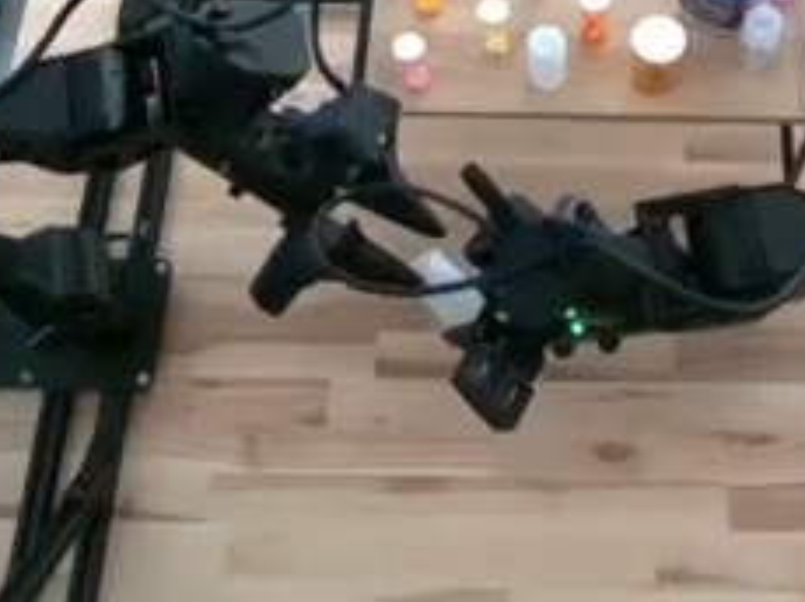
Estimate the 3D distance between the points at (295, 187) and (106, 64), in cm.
14.2
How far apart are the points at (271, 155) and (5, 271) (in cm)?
28.2
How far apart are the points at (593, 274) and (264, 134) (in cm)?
26.1
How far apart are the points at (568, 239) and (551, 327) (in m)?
0.120
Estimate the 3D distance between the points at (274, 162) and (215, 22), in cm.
10.8
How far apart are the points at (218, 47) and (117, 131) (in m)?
0.087
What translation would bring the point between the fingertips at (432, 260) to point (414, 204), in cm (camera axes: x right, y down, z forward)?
-1.3, -4.0, 0.6
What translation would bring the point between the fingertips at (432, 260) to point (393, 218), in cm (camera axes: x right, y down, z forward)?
-3.1, -3.0, 1.9
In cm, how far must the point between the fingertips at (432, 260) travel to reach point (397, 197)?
5.3
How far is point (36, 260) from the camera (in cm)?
88.9
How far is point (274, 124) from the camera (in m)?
0.756
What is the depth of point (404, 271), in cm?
77.8
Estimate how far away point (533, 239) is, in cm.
65.4
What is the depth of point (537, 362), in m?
0.762
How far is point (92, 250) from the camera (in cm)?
92.5
